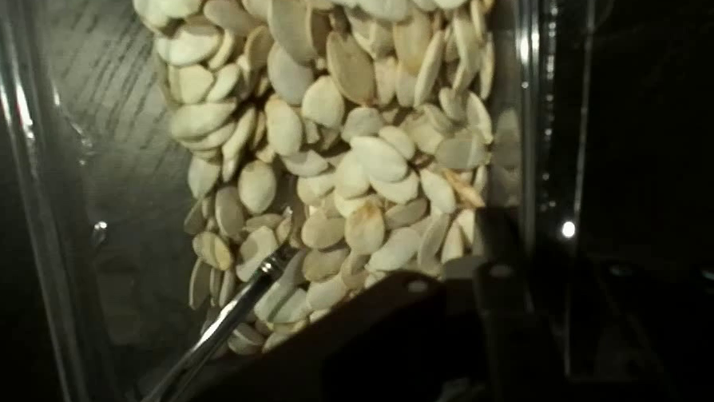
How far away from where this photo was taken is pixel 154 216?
9.94 inches

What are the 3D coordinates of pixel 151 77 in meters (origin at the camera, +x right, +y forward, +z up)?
(-0.080, 0.236, 0.049)

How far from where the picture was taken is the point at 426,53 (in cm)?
18.2

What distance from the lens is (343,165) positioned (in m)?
0.21

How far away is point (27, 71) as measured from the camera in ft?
0.82

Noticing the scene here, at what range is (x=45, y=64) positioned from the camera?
0.25m

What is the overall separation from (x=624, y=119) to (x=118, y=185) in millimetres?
201

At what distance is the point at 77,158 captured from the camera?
0.836 ft

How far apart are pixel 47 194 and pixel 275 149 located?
0.392 ft

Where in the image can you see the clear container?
[101,170]

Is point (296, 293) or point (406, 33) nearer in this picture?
point (406, 33)

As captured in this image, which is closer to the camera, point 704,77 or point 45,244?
point 704,77

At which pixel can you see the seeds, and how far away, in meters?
(378,158), 0.197 meters

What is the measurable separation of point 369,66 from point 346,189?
0.04 m

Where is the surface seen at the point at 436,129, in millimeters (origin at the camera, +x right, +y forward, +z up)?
(26, 191, 24)

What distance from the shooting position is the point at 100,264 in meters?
0.27

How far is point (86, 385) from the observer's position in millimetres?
283

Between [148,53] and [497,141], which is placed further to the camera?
[148,53]

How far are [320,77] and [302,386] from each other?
0.13 metres
